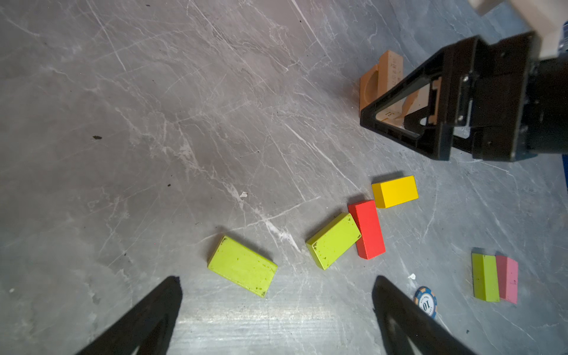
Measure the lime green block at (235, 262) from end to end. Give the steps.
Physical size: about 6.0 cm
Opposite edges: (215, 251), (271, 282)
Apparent size = sqrt((271 - 215)^2 + (282 - 251)^2) = 64 px
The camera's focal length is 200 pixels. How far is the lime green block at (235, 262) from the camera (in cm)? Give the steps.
Distance from the camera = focal length * physical size / apparent size = 200 * 6.0 / 64 = 18.8 cm
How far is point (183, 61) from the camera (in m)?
0.208
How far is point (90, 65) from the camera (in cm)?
18.1
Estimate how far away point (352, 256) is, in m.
0.241
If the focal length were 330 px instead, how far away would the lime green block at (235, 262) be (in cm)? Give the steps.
Distance from the camera = focal length * physical size / apparent size = 330 * 6.0 / 64 = 30.9 cm
